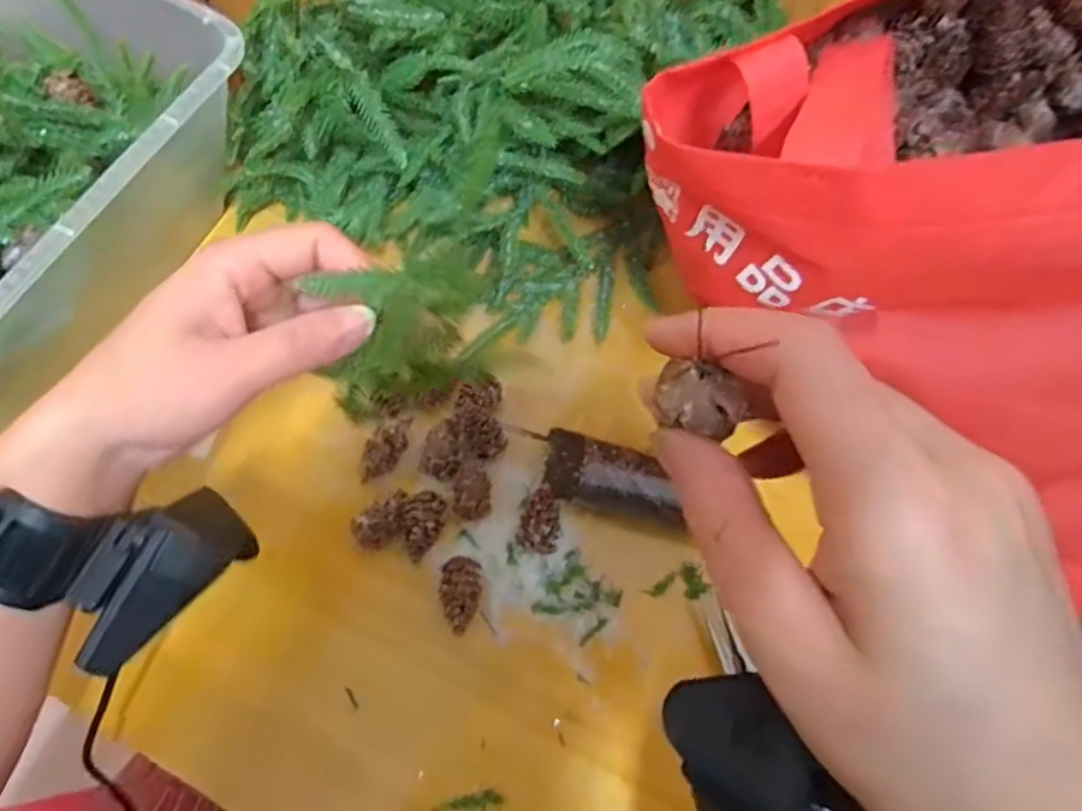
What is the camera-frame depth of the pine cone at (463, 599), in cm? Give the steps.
Edge pixels: (460, 555), (460, 634)
Real size across the line of sight ≈ 4.1 cm
Size in pixels = 634 - 555 = 79 px
Focal length ≈ 680 px
Distance = focal length · real size / size in pixels = 680 · 4.1 / 79 = 35.3 cm
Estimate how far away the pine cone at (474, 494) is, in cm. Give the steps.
Edge pixels: (471, 460), (472, 521)
Real size across the line of sight ≈ 3.4 cm
Size in pixels = √((472 - 471)² + (521 - 460)²) = 61 px
Distance = focal length · real size / size in pixels = 680 · 3.4 / 61 = 37.9 cm
